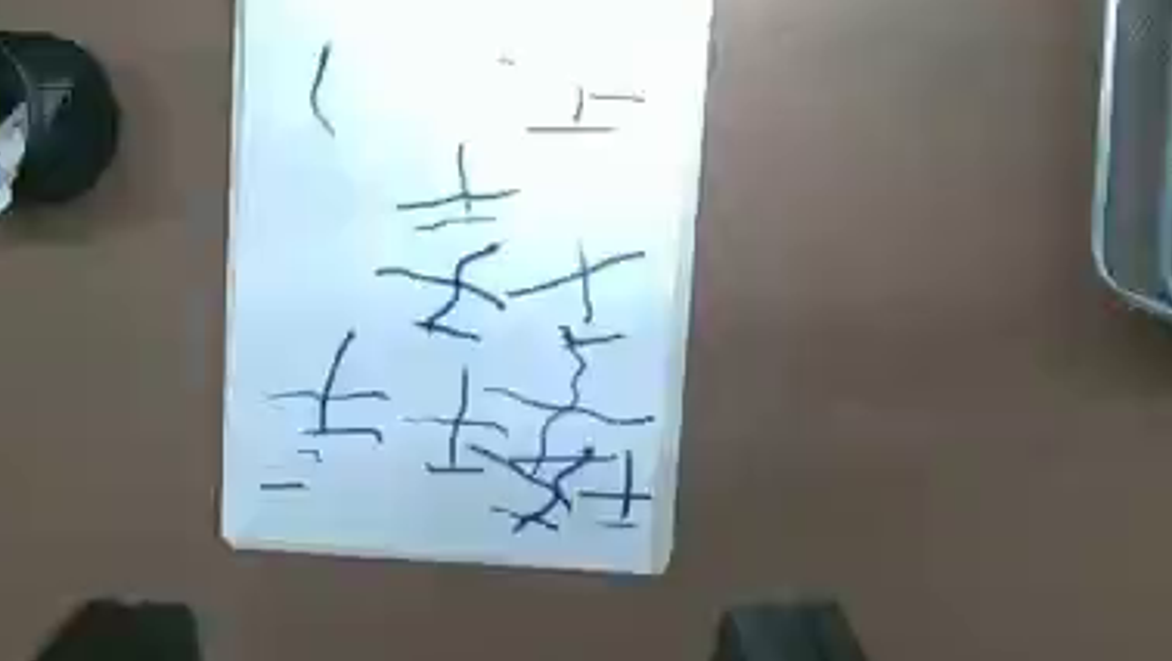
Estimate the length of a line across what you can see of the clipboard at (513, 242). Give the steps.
Real size ≈ 22.1 cm
Edge pixels: (232, 226), (693, 253)
Size in pixels = sqrt((693 - 232)^2 + (253 - 226)^2) = 462 px
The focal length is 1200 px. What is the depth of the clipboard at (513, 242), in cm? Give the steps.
Depth = focal length * real size / size in pixels = 1200 * 22.1 / 462 = 57.4 cm
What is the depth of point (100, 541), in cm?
59.7
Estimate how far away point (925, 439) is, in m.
0.58
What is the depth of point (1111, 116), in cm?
51.4
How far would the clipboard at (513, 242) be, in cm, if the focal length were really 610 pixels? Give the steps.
Depth = focal length * real size / size in pixels = 610 * 22.1 / 462 = 29.2 cm
